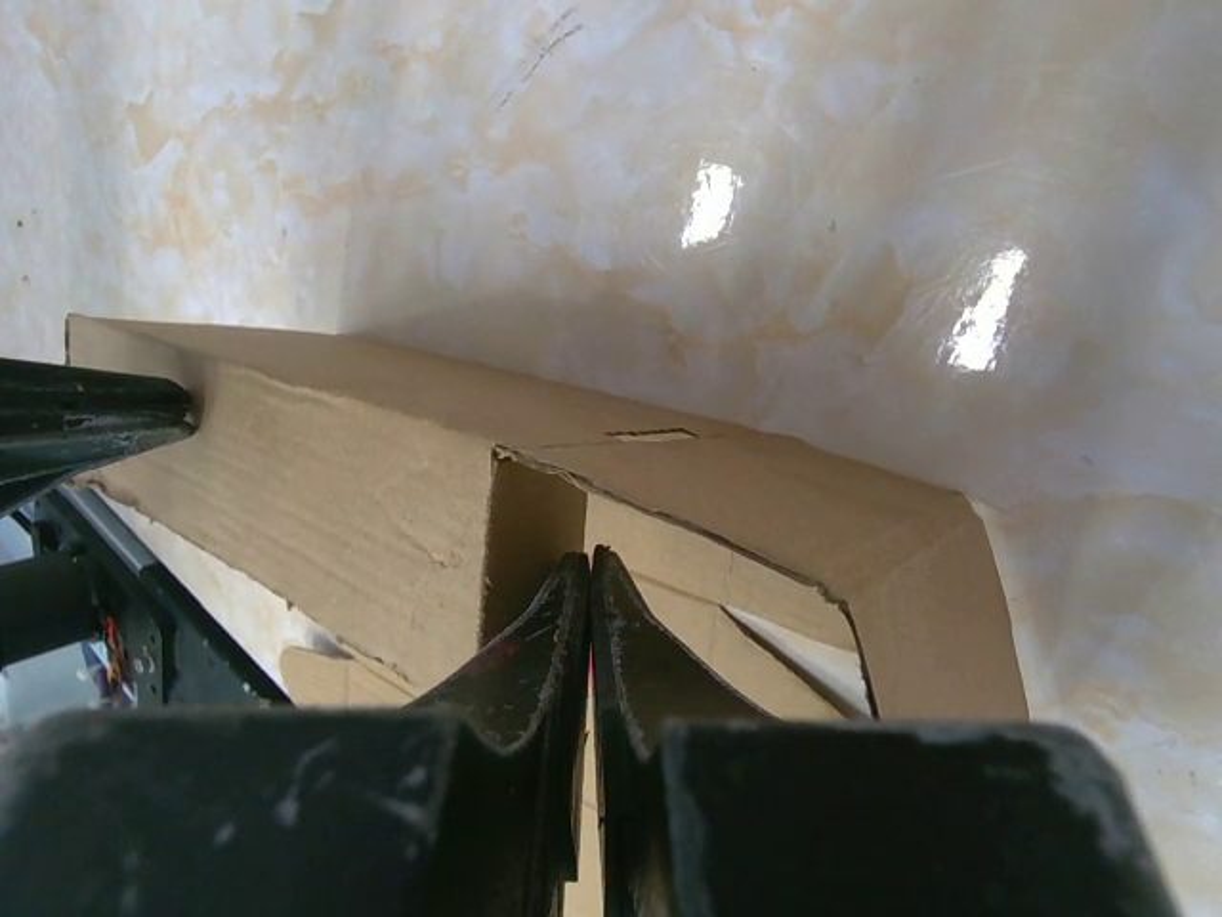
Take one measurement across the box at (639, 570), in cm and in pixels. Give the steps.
Real size ≈ 21.1 cm
Endpoints: (145, 456), (1014, 657)
Size in the image = √((1014 − 145)² + (657 − 456)²) = 892 px
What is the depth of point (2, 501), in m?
0.170
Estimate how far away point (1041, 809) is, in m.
0.031
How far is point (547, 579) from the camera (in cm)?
12.5
